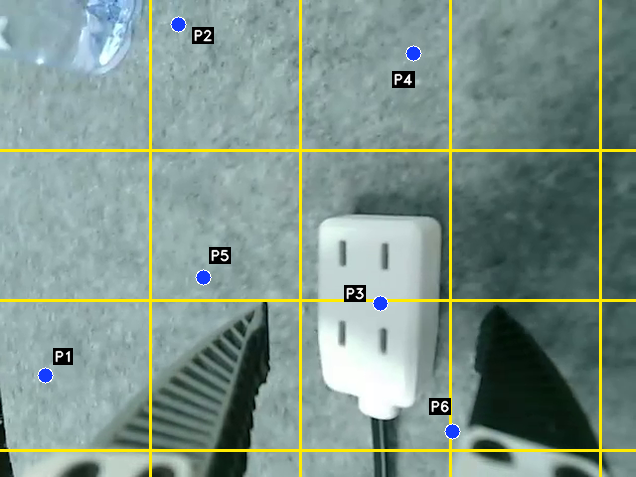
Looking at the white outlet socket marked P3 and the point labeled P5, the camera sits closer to the white outlet socket marked P3.
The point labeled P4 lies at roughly 13.8cm from the camera.
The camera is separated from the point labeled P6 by 13.8cm.
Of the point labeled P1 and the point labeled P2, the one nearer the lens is the point labeled P2.
